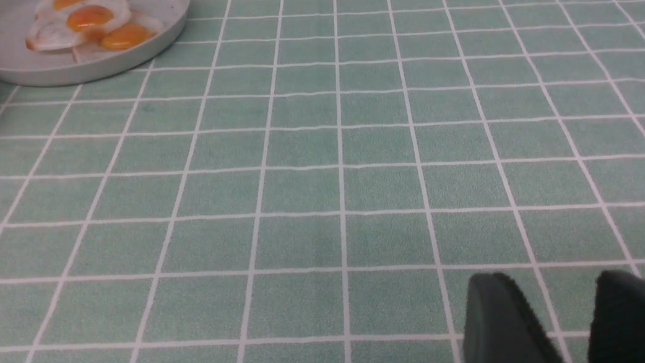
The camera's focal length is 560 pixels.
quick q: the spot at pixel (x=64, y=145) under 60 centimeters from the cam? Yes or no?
Yes
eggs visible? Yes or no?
Yes
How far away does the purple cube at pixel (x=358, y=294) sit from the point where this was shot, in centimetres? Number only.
Not in frame
